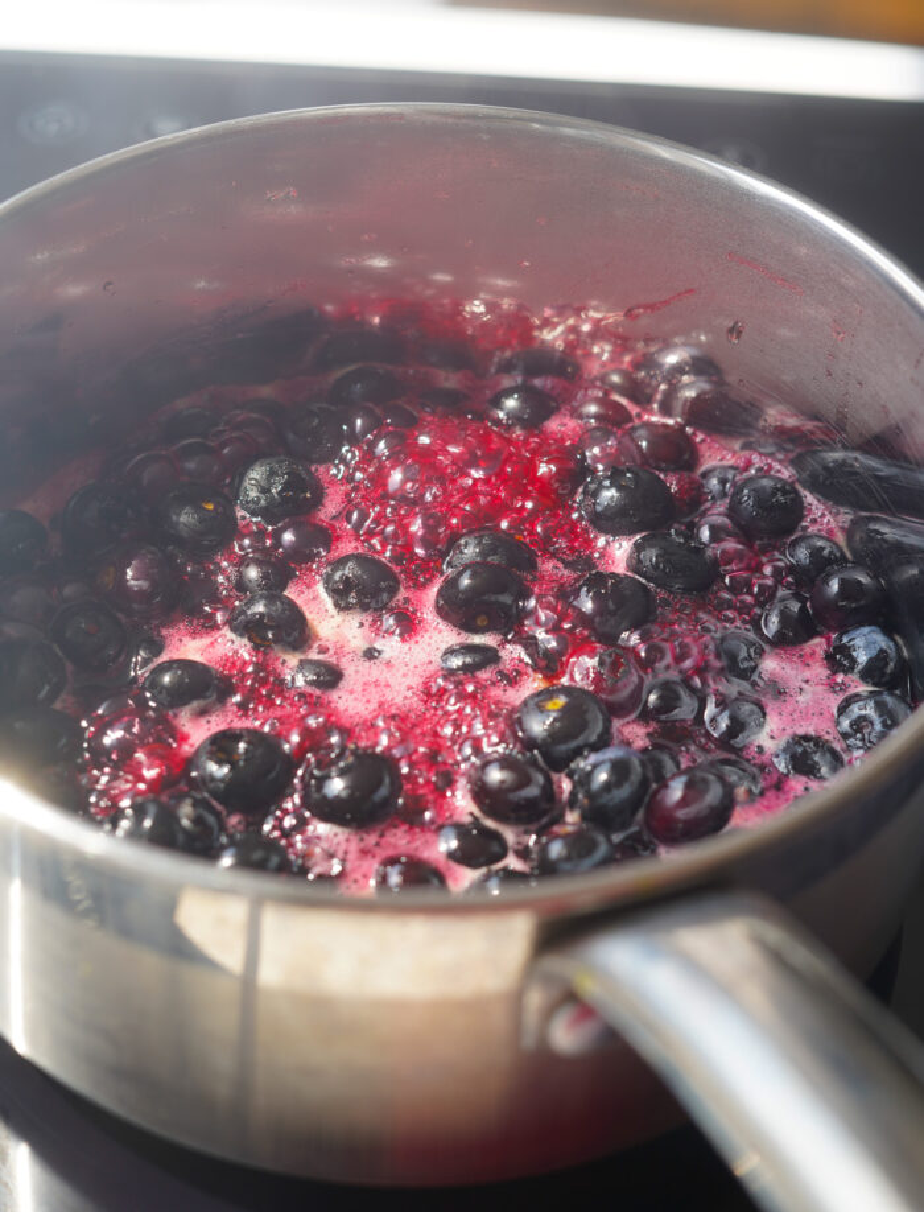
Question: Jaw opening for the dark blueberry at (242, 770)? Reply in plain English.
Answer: It's about 1.4 centimetres across.

